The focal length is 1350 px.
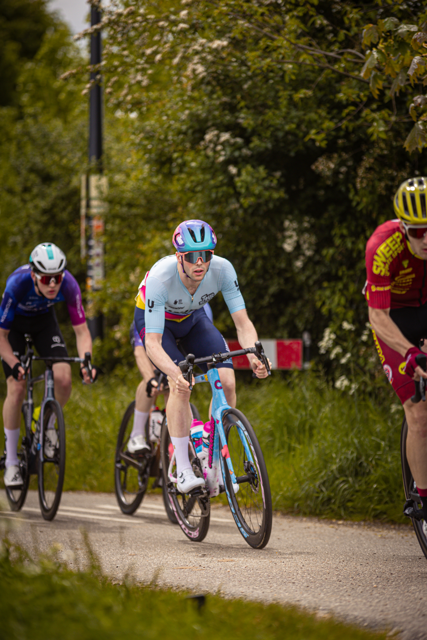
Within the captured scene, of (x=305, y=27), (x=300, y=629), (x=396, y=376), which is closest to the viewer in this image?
(x=300, y=629)

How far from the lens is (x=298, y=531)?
10.5 m

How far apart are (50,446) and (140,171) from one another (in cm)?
992

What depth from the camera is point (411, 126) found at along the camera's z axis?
1498cm

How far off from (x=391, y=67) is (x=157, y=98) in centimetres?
992

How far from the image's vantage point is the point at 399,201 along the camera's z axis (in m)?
7.16

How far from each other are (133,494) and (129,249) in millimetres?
10410

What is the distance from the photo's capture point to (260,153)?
17.2 metres

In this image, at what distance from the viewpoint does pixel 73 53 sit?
5941cm

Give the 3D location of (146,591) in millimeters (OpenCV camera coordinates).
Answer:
(-295, 1208, 5973)

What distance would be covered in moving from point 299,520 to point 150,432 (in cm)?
171

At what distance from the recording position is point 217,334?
10.2 meters

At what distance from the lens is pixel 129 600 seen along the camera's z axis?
17.9ft

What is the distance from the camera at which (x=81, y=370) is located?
1213cm

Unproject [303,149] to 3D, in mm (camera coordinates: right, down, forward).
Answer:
(1122, -2134, 16859)

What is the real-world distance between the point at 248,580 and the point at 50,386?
5555 mm

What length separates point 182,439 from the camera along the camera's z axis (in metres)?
9.55

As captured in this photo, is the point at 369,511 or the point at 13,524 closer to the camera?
the point at 13,524

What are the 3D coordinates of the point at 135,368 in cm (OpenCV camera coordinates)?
(-126, 77, 2153)

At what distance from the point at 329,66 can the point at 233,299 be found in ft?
14.4

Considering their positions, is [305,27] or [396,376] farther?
[305,27]

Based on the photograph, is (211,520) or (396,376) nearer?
(396,376)

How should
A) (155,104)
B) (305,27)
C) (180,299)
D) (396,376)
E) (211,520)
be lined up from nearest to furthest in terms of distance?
(396,376), (180,299), (211,520), (305,27), (155,104)
